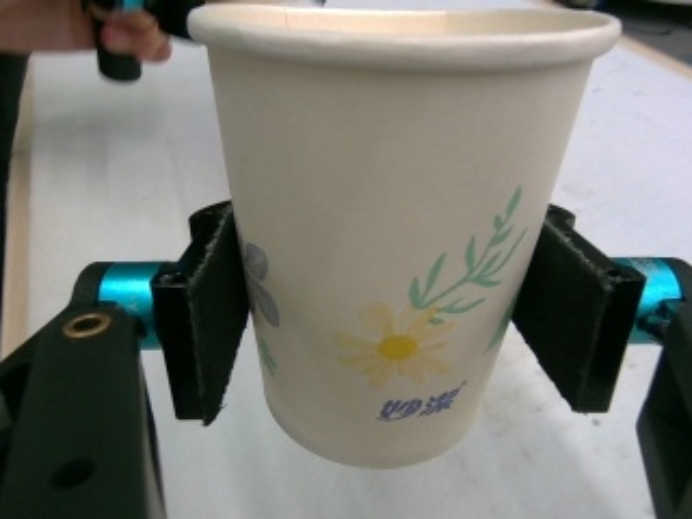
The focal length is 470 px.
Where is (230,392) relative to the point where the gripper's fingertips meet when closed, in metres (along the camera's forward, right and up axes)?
(0.072, -0.053, -0.046)

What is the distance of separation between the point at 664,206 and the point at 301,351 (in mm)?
280

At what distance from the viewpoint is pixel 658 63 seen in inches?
16.47

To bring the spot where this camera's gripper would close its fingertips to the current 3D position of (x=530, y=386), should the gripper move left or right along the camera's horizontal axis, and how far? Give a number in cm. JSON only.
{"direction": "right", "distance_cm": 6.8}

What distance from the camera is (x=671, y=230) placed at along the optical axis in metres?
0.26

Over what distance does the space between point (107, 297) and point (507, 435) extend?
156 mm

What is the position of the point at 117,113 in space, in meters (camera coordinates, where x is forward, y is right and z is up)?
(0.328, -0.161, 0.103)

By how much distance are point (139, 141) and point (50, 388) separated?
0.29 meters

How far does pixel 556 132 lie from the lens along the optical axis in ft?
0.21

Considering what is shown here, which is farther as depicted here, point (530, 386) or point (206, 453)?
point (530, 386)

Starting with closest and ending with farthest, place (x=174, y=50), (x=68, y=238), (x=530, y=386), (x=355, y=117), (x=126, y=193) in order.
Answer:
(x=355, y=117), (x=530, y=386), (x=68, y=238), (x=126, y=193), (x=174, y=50)

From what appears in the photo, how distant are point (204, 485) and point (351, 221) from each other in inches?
5.43

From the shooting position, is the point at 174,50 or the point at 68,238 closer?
the point at 68,238

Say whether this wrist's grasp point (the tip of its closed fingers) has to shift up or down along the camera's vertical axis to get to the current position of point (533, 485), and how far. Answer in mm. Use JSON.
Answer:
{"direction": "down", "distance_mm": 73}

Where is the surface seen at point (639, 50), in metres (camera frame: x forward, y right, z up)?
(0.438, 0.273, 0.195)

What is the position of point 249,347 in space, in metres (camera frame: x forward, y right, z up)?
(0.200, -0.041, -0.037)

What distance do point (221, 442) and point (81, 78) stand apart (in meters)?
0.33

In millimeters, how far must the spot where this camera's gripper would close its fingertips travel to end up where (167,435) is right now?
111

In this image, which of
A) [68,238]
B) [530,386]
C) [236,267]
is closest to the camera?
[236,267]

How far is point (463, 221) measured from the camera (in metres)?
0.06

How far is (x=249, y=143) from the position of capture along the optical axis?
64mm

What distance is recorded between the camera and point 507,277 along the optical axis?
0.07 metres

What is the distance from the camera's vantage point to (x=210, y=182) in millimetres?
277

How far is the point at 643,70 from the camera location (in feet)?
1.34

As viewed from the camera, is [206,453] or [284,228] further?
[206,453]

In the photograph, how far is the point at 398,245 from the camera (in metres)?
0.06
